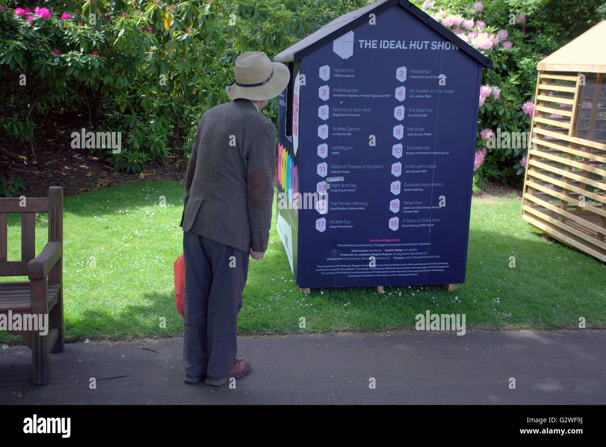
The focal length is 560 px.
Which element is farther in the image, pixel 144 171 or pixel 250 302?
pixel 144 171

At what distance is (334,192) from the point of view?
5.07 m

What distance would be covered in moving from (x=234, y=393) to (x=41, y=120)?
29.4ft

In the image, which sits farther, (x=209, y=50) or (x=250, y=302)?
(x=209, y=50)

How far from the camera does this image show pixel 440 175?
517 cm

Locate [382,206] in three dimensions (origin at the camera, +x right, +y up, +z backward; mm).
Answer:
(731, 160, -5156)

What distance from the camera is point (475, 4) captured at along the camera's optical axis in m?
10.3

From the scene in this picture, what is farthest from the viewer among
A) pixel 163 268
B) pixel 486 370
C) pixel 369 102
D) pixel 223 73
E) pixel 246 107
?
pixel 223 73

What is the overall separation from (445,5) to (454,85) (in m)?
6.38

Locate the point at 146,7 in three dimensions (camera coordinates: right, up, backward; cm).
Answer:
(-259, 358, -934)

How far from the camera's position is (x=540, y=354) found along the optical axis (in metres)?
4.44

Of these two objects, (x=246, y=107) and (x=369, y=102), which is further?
(x=369, y=102)

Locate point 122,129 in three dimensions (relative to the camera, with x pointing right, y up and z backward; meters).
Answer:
(-3.49, 1.82, -10.89)

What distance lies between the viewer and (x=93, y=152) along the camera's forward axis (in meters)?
10.5

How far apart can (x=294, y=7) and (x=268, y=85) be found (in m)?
9.12

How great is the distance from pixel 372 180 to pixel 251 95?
6.16 ft

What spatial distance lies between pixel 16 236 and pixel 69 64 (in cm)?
285

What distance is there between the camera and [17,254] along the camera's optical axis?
6195 millimetres

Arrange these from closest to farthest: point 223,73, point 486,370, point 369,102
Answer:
1. point 486,370
2. point 369,102
3. point 223,73

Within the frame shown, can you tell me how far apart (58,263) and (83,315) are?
2.69 ft

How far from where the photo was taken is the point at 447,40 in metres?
4.92

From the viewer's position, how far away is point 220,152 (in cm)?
344

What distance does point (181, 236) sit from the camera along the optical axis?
7059 mm
